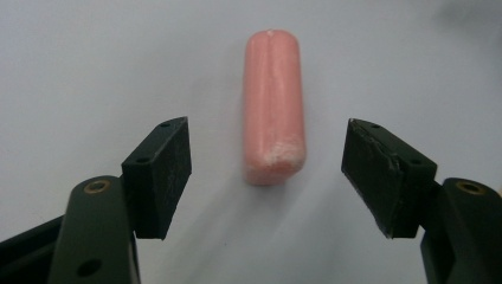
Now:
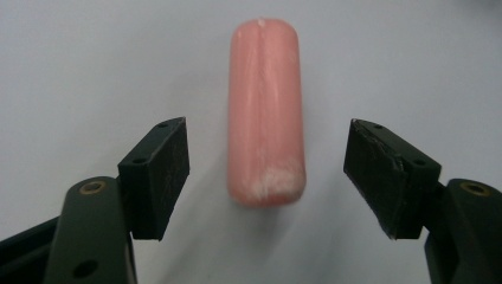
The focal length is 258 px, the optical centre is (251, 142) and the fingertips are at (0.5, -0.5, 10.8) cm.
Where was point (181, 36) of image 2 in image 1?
[200, 45]
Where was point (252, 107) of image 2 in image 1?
[263, 96]
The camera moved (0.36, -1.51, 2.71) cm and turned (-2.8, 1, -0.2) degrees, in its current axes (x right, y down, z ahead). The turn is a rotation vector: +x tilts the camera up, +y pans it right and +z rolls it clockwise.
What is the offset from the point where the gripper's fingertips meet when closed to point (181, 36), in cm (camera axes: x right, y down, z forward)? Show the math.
Match in image 1: (200, 45)
Lens distortion: small, but the point shifts too little to triangulate reliably
Depth by eye ≈ 16.2 cm
Right of the camera = (x − centre x) × depth / focal length = (181 − 251) × 16.2 / 258 = -4.4 cm
Down from the camera = (y − centre y) × depth / focal length = (36 − 142) × 16.2 / 258 = -6.7 cm
From the fingertips = (right, down, depth) − fingertips = (-4.4, -6.7, 16.2) − (0.5, -0.5, 10.8) = (-4.9, -6.2, 5.4) cm
Between the fingers? no
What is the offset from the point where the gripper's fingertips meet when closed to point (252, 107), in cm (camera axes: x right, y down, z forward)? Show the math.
Match in image 1: (263, 96)
Lens distortion: small
With the camera's turn undone = (263, 96) rotated by (2.8, -1, 0.2) degrees = (259, 83)
Shift in y = 83 − 107 = -24 px
Pixels from centre = 83 − 142 = -59 px
Depth = (focal length × move down − pixels from centre × move ahead) / shift = (258 × (-1.51) − (-59) × 2.71) / (-24) = (-389.58 − (-159.89)) / (-24) = -229.69 / (-24) = 9.6 cm
Right of the camera = (x − centre x) × depth / focal length = (252 − 251) × 9.6 / 258 = 0.0 cm
Down from the camera = (y − centre y) × depth / focal length = (107 − 142) × 9.6 / 258 = -1.3 cm
From the fingertips = (right, down, depth) − fingertips = (0.0, -1.3, 9.6) − (0.5, -0.5, 10.8) = (-0.5, -0.8, -1.2) cm
Between the fingers? maybe
